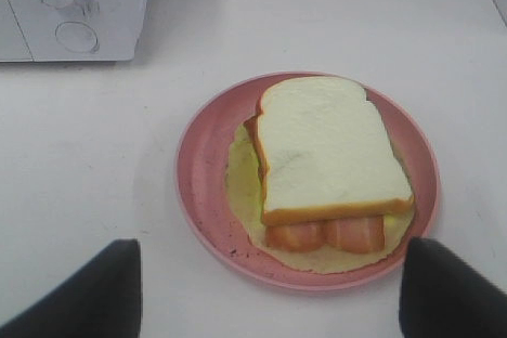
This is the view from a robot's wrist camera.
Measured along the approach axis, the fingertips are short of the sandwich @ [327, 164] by 10.3 in.
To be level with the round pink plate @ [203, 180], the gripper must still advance 11.7 in.
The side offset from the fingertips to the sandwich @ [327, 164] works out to 1.8 in right.
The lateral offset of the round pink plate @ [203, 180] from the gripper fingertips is 2.0 in left.
